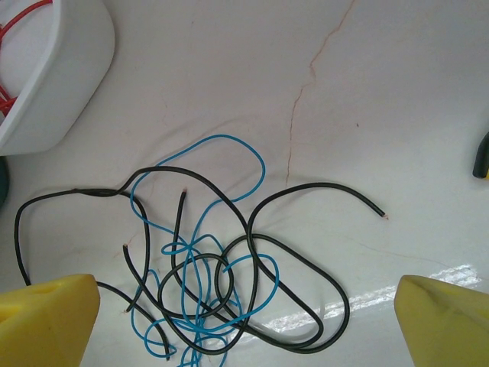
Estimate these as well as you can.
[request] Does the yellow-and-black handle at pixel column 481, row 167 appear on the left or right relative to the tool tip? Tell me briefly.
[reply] The yellow-and-black handle at pixel column 481, row 167? right.
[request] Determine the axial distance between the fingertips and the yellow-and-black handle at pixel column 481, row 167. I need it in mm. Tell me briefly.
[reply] That'd be 82 mm.
